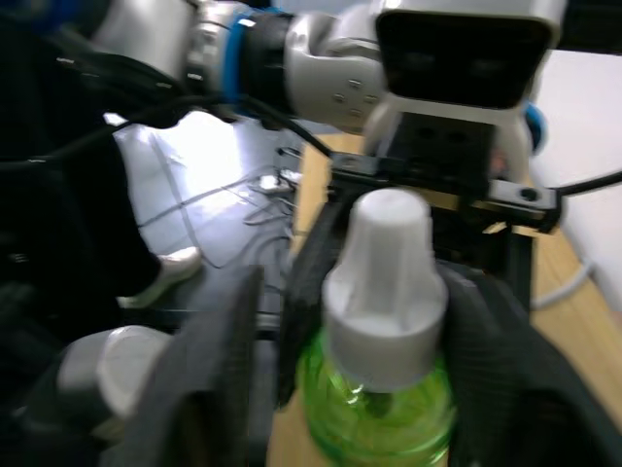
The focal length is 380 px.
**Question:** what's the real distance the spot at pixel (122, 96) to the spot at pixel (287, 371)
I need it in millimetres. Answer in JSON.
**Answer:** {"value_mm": 198}

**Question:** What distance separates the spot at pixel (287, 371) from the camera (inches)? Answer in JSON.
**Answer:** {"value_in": 3.9}

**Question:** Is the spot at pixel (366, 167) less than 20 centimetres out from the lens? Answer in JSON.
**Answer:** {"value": true}

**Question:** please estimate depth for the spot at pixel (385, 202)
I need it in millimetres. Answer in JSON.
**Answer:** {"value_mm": 80}

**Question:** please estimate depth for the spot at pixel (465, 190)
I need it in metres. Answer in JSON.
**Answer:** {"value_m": 0.122}

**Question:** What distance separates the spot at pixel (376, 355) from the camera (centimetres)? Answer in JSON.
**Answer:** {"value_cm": 8.2}

